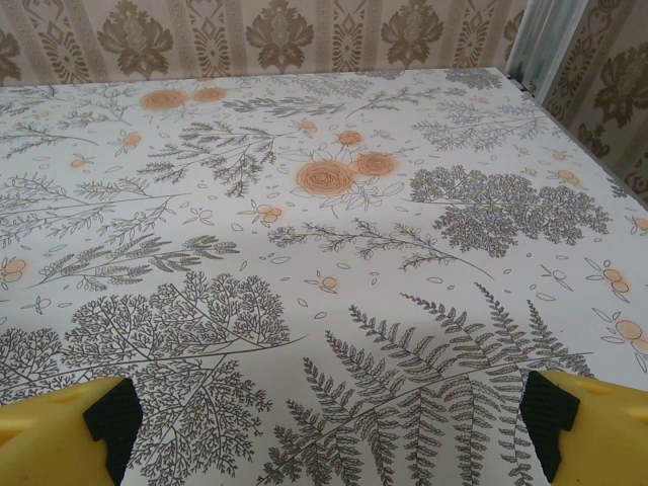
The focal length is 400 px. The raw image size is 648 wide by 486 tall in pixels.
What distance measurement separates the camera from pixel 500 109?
360mm

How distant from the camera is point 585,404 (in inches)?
2.88

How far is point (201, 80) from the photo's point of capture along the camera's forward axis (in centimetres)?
38.0

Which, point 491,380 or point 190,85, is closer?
point 491,380

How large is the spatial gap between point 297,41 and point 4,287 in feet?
1.110

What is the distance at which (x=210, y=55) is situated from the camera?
15.96 inches

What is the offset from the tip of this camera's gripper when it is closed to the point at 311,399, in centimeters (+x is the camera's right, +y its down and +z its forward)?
(-0.8, 3.3, 7.9)

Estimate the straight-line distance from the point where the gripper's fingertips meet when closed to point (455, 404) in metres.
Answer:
0.103

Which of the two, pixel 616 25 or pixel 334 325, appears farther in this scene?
pixel 616 25

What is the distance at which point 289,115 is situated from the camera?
1.112 ft

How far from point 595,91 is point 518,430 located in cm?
37.2

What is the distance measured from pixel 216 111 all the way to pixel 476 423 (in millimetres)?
303

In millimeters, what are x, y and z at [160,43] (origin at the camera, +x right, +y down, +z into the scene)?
(-165, -198, 388)

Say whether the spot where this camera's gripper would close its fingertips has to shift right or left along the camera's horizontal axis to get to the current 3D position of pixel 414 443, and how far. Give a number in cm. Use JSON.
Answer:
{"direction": "right", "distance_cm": 3.5}

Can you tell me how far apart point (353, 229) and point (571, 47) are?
1.177 feet

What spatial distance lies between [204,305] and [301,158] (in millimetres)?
140

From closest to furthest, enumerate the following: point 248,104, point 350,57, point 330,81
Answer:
point 248,104 → point 330,81 → point 350,57

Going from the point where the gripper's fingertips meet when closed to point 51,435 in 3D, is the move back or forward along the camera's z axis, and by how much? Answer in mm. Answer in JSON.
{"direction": "back", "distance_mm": 28}

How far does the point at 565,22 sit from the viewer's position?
1.339 ft

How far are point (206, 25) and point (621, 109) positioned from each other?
0.402 m

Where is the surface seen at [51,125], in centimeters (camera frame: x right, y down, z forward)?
(-22.5, -9.6, 31.8)

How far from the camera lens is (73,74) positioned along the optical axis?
1.297ft

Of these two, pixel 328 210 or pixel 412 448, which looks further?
pixel 328 210

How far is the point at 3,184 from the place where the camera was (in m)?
0.266

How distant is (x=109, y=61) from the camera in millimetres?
392

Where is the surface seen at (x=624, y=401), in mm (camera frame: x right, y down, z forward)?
(55, 29, 73)

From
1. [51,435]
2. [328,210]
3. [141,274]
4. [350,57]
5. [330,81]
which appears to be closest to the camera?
[51,435]
